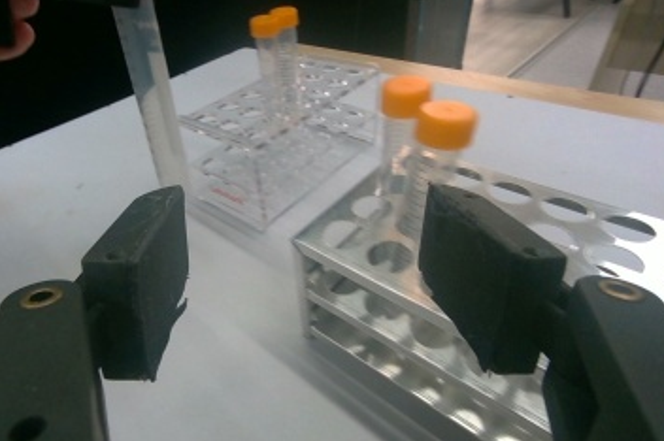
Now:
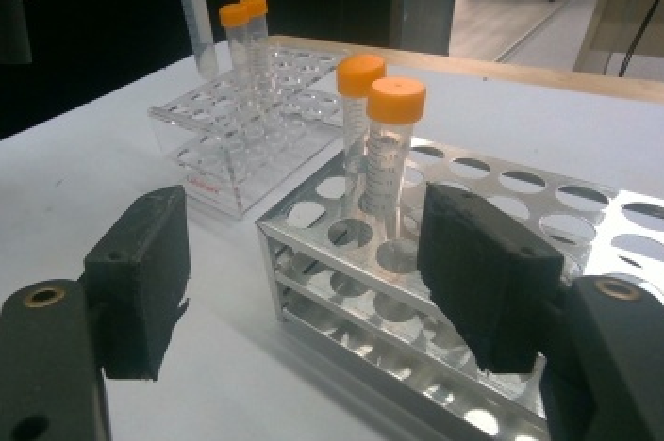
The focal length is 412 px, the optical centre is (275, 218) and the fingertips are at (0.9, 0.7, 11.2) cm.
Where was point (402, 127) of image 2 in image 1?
[451, 152]
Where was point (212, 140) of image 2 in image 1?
[238, 150]
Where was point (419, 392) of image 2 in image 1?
[446, 416]
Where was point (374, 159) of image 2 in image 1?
[417, 181]
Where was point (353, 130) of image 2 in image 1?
[393, 150]
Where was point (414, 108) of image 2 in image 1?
[464, 134]
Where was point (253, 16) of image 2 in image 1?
[284, 27]
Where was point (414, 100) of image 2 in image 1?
[464, 126]
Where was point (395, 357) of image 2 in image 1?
[420, 376]
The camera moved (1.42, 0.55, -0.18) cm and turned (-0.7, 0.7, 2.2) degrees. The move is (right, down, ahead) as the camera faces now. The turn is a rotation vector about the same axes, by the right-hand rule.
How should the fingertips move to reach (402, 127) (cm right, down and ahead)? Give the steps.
Match in image 1: (451, 152)
Lens distortion: small
With the camera's turn undone = (451, 152) rotated by (0.7, -0.7, -2.2) degrees = (443, 141)
Parallax in x = 443 - 402 = 41 px
Pixels from centre = 443 - 275 = 168 px
Depth = (focal length * move right - pixels from centre * move ahead) / parallax = (412 * 1.42 - 168 * (-0.18)) / 41 = (585.04 - (-30.24)) / 41 = 615.28 / 41 = 15.0 cm
Right of the camera = (x - centre x) * depth / focal length = (402 - 275) * 15.0 / 412 = 4.6 cm
Down from the camera = (y - centre y) * depth / focal length = (127 - 218) * 15.0 / 412 = -3.3 cm
From the fingertips = (right, down, depth) - fingertips = (4.6, -3.3, 15.0) - (0.9, 0.7, 11.2) = (3.7, -4.0, 3.8) cm
Would closing now pinch that exact spot? no
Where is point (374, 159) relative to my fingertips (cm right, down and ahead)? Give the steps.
Match in image 1: (417, 181)
Lens distortion: small
With the camera's turn undone = (417, 181) rotated by (0.7, -0.7, -2.2) degrees = (410, 171)
Parallax in x = 410 - 374 = 36 px
Pixels from centre = 410 - 275 = 135 px
Depth = (focal length * move right - pixels from centre * move ahead) / parallax = (412 * 1.42 - 135 * (-0.18)) / 36 = (585.04 - (-24.3)) / 36 = 609.34 / 36 = 16.9 cm
Right of the camera = (x - centre x) * depth / focal length = (374 - 275) * 16.9 / 412 = 4.1 cm
Down from the camera = (y - centre y) * depth / focal length = (159 - 218) * 16.9 / 412 = -2.4 cm
From the fingertips = (right, down, depth) - fingertips = (4.1, -2.4, 16.9) - (0.9, 0.7, 11.2) = (3.2, -3.1, 5.7) cm
Would closing now pinch that exact spot? no
